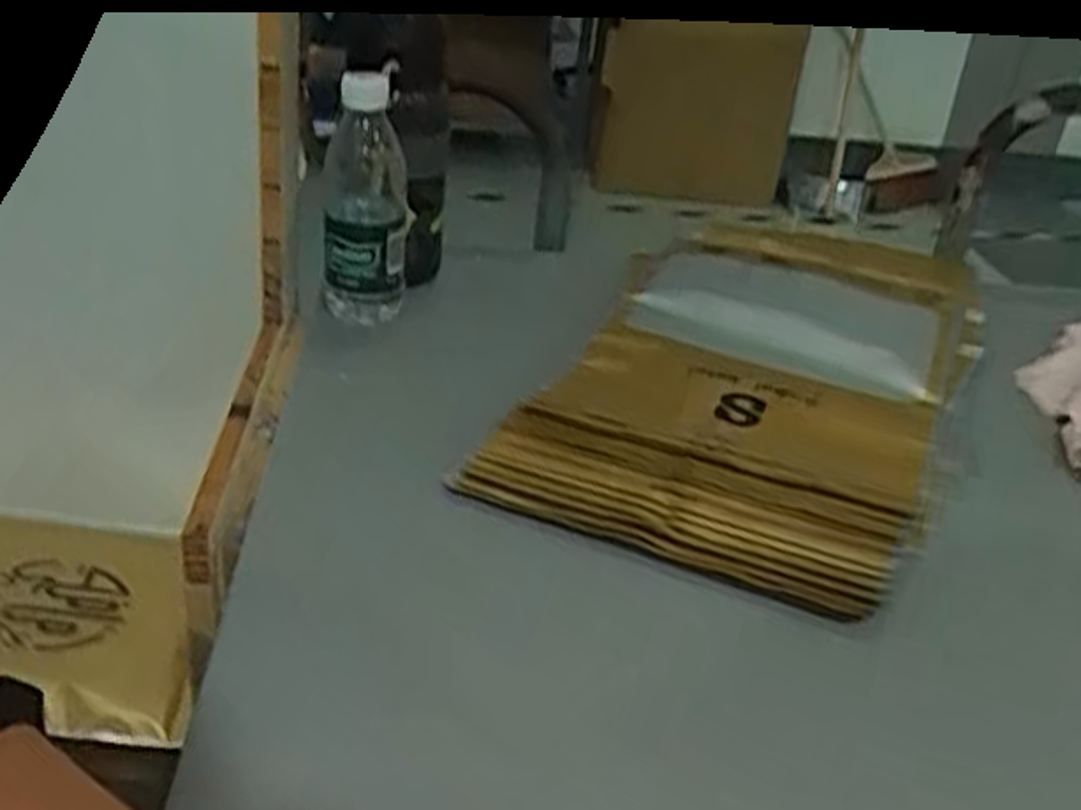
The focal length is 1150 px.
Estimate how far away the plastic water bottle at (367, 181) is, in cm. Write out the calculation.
Opposite edges: (366, 71), (366, 325)
Physical size ~ 18.2 cm
Size in the image = 325 - 71 = 254 px
Depth = focal length * physical size / size in the image = 1150 * 18.2 / 254 = 82.4 cm
